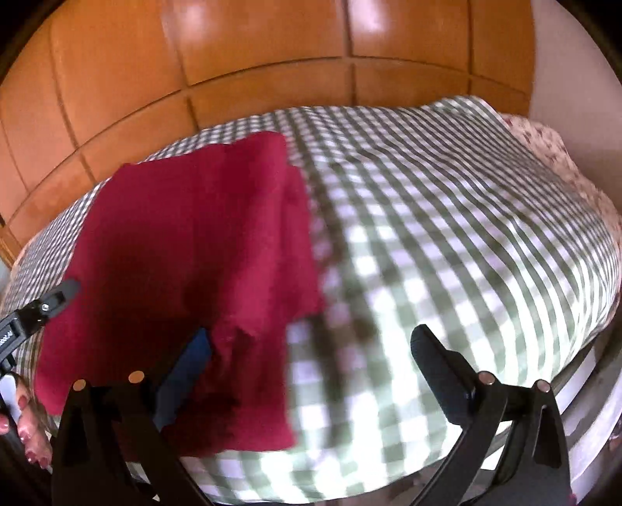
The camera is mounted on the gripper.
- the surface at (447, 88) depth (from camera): 18 in.
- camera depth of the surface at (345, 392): 5 in.
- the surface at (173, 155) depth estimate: 16 in.
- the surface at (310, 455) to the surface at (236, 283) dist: 4 in.
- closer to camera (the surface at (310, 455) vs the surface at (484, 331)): The surface at (310, 455).
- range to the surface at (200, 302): 5 in.
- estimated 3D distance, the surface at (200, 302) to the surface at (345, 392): 4 in.
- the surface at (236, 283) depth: 5 in.
